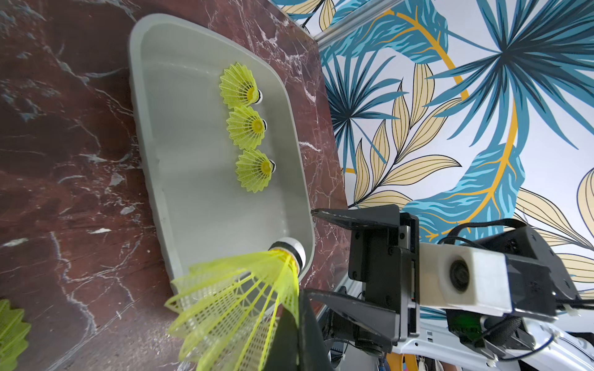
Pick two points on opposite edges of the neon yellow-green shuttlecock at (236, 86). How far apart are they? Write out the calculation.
True size ≈ 6.0 cm
Edge pixels: (220, 93), (254, 80)
Size in the image = √((254 - 220)² + (93 - 80)²) = 36 px
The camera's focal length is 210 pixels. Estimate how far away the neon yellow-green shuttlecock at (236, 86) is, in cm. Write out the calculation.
Depth = focal length × true size / size in the image = 210 × 6.0 / 36 = 35.0 cm
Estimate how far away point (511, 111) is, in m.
0.520
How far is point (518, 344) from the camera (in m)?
0.255
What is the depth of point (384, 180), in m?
0.713
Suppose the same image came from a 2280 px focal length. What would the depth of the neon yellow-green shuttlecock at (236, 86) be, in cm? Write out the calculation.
Depth = focal length × true size / size in the image = 2280 × 6.0 / 36 = 380.0 cm
